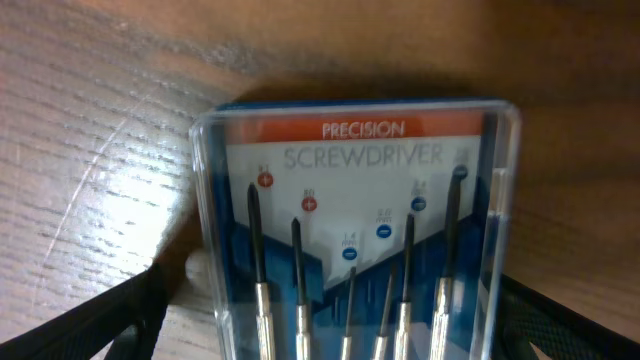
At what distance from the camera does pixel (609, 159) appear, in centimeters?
8.8 cm
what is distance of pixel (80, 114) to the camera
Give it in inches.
3.3 in
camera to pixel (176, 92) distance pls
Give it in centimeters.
8.2 cm
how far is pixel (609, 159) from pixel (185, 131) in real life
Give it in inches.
4.5 in
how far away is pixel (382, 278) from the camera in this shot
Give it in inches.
3.5 in
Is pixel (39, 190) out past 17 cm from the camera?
no
